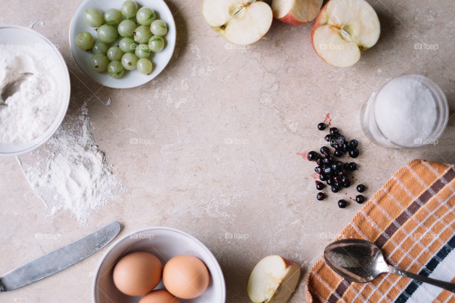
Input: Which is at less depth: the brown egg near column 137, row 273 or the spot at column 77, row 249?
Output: The brown egg near column 137, row 273.
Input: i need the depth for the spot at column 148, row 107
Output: 45.1 cm.
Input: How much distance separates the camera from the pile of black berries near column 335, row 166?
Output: 43.3 cm.
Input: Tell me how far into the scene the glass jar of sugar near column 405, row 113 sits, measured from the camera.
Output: 40.5 cm.
